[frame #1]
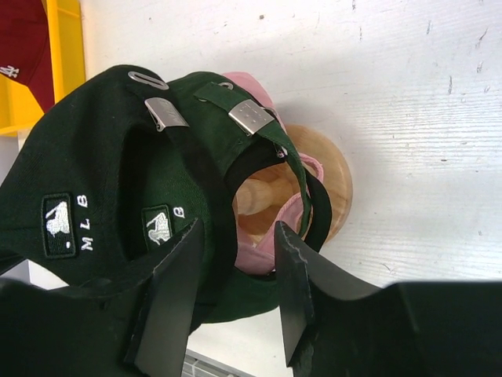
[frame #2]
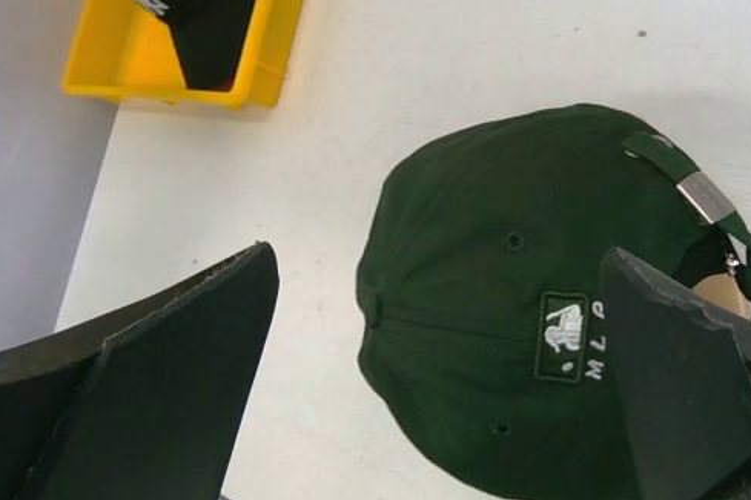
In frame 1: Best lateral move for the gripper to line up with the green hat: left.
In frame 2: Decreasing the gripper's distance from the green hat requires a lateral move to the right.
